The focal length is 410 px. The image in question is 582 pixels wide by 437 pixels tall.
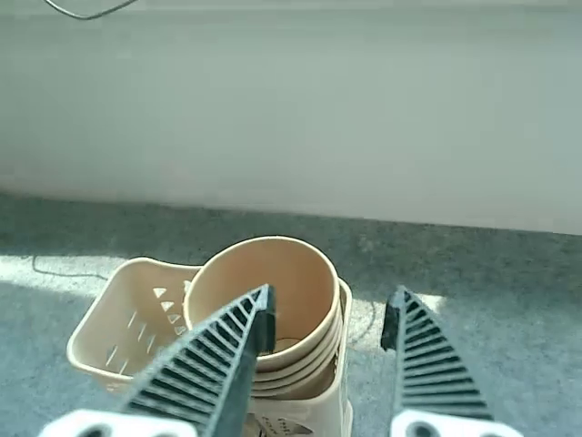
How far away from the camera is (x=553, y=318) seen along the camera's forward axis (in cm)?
37.8

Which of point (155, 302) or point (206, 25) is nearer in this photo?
point (155, 302)

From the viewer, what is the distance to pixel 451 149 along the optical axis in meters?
0.413

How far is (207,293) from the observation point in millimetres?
213

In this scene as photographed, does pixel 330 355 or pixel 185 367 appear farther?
pixel 330 355

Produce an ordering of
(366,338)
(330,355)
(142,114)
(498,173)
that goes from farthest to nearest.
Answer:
(142,114) > (498,173) > (366,338) > (330,355)

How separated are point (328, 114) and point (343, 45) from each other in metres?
0.070

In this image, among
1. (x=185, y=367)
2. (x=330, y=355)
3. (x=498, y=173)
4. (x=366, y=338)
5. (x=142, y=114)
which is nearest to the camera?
(x=185, y=367)

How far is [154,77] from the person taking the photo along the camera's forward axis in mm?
433

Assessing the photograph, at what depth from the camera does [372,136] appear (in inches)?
16.60

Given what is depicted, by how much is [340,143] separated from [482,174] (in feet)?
0.491

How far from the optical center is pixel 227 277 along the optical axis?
223 millimetres

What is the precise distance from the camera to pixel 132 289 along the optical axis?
267 millimetres

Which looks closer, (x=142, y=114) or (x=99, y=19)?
(x=99, y=19)

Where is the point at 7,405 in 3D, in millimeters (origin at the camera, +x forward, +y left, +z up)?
(367, 265, -168)

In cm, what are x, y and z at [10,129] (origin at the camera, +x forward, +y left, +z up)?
(52.9, 37.6, 11.5)

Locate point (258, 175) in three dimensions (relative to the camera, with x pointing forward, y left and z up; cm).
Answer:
(49.0, 5.1, 5.2)

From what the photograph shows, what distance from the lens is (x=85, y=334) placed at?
232 mm

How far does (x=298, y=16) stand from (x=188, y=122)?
0.174 metres

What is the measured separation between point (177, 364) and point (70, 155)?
1.748 ft

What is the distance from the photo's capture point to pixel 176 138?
479 millimetres

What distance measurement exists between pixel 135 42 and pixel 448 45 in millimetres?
297

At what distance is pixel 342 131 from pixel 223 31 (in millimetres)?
149
